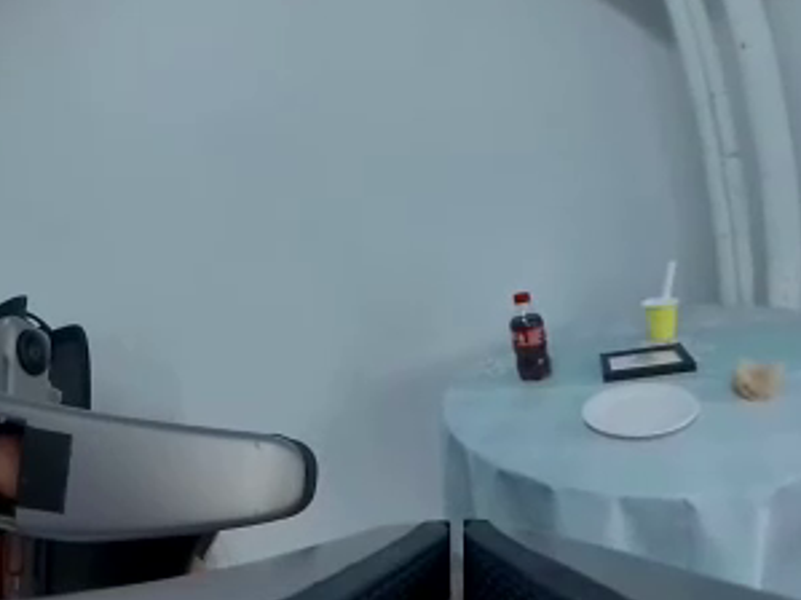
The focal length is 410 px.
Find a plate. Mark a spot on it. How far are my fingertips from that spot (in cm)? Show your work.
Where the fingertips would meet: at (430, 520), depth ≈ 10.7 cm
Plate: at (628, 411), depth ≈ 52.7 cm
Forward = object depth - fingertip depth = 52.7 - 10.7 = 42.0 cm
Right of the fingertips ≈ 24.3 cm
Down from the fingertips ≈ 5.9 cm
Distance = sqrt(forward^2 + right^2 + down^2) = sqrt(42.0^2 + 24.3^2 + 5.9^2) = 48.9 cm
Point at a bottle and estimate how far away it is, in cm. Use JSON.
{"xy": [526, 325], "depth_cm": 70.8}
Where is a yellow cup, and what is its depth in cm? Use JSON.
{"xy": [657, 309], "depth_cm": 76.4}
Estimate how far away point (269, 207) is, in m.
1.069
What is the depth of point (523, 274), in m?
1.199
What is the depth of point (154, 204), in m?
1.014
